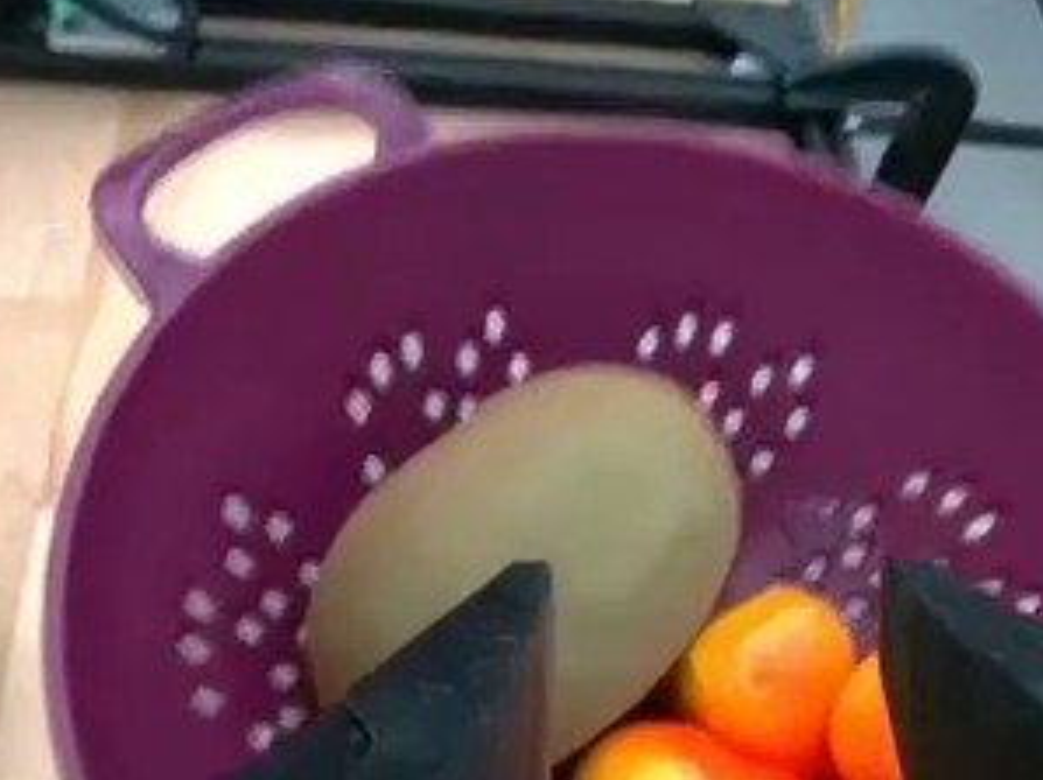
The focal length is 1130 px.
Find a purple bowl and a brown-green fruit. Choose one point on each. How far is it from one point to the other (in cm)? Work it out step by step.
Purple bowl: pixel (950, 337), depth ≈ 18.4 cm
Brown-green fruit: pixel (523, 536), depth ≈ 15.6 cm
Gap across the image ≈ 7.4 cm
Depth gap = 18.4 - 15.6 = 2.8 cm
Total distance = √(gap across the image² + depth gap²) = √(7.4² + 2.8²) = 7.9 cm
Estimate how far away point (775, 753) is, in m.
0.161
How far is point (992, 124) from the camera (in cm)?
206.3
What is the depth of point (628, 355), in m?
0.199
